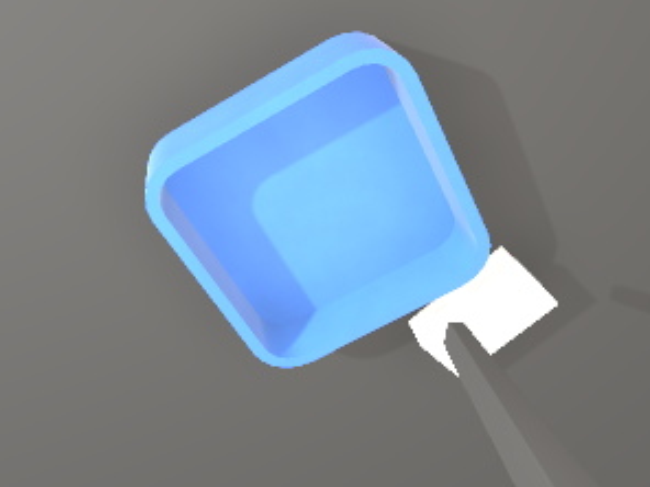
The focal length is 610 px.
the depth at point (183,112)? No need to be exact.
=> Around 27 centimeters
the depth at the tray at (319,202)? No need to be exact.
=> Around 31 centimeters
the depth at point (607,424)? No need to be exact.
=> Around 45 centimeters
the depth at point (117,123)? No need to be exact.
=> Around 26 centimeters
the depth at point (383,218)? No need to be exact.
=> Around 32 centimeters
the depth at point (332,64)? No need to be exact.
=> Around 24 centimeters
